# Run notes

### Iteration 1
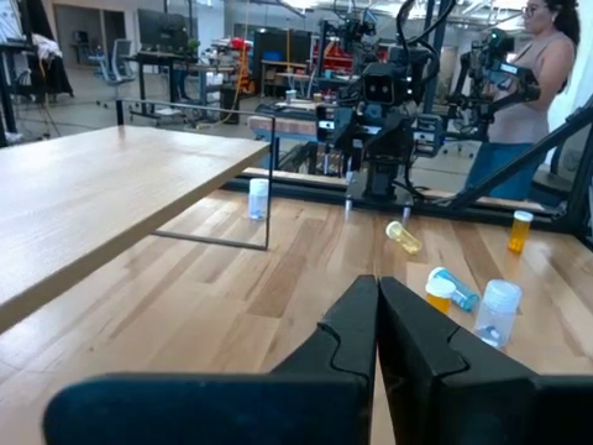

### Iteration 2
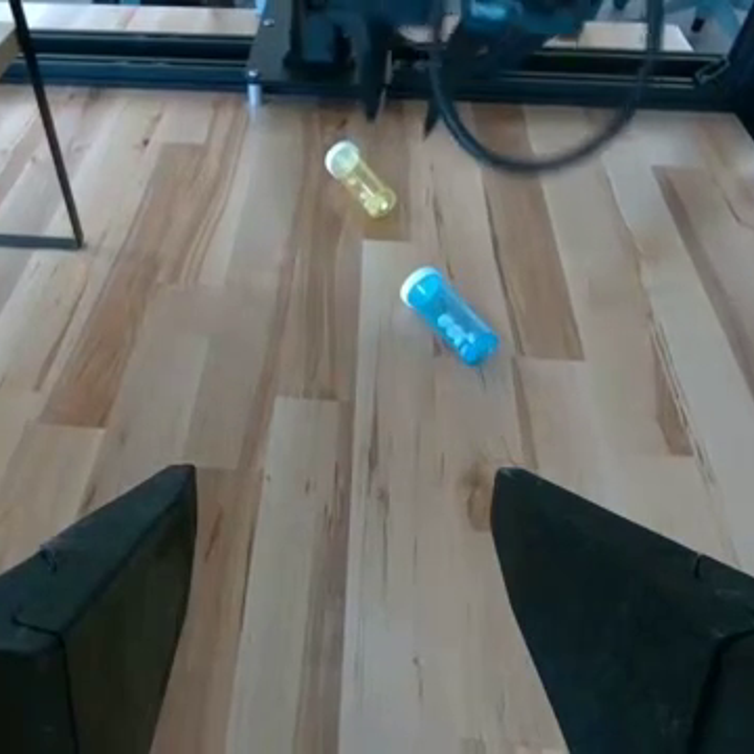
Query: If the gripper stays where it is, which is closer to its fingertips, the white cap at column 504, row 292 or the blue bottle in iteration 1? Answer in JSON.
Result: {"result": "white cap"}
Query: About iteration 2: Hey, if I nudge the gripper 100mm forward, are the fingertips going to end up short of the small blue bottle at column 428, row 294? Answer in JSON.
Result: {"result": true}
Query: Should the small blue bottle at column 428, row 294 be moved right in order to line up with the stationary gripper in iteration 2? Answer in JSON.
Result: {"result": false}
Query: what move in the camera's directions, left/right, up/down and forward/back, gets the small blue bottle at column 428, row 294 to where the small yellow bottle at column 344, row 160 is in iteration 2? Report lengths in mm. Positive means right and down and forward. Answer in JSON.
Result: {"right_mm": -43, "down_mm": -111, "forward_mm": 93}
